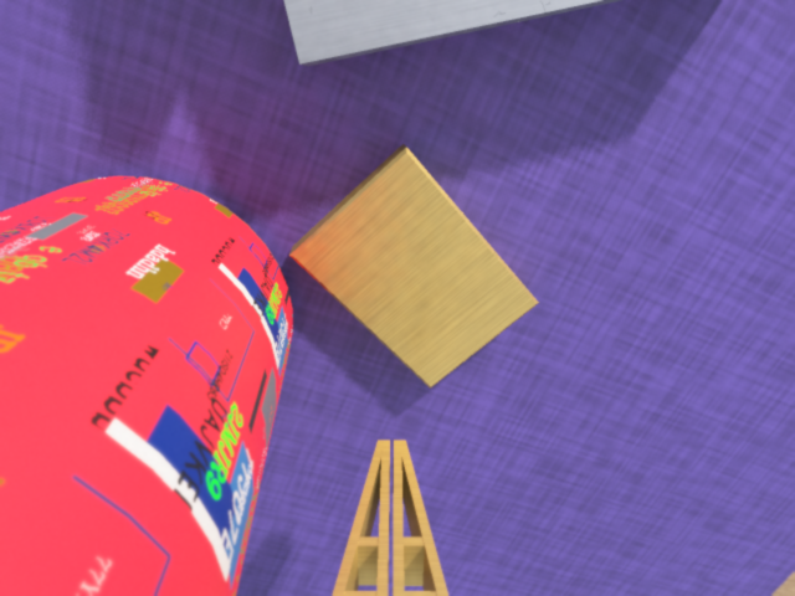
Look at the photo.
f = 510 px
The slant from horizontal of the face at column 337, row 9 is 0 degrees.
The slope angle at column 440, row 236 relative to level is 0 degrees.
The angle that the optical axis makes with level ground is 66 degrees.
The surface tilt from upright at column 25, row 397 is 0 degrees.
